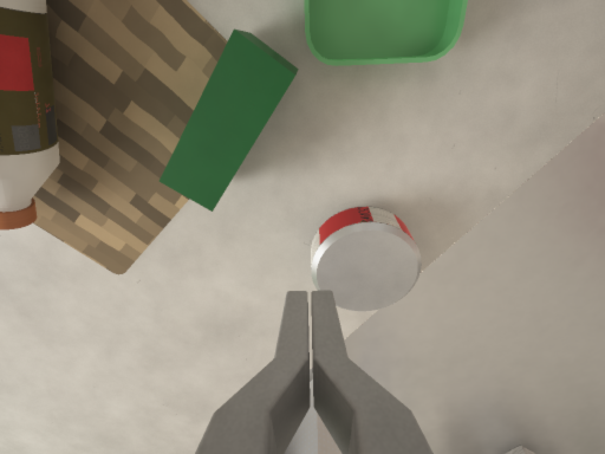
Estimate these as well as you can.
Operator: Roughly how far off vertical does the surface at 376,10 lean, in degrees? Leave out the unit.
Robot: 90
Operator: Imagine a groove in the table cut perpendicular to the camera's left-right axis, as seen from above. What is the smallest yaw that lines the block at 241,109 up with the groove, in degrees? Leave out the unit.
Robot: 33
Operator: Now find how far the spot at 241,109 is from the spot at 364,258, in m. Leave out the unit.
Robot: 0.135
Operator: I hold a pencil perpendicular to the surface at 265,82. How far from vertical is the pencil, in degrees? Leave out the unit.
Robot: 0
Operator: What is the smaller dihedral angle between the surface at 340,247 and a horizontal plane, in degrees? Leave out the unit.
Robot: 0
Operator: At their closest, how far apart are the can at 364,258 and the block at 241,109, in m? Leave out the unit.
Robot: 0.079
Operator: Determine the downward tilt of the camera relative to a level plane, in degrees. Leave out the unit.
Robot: 61
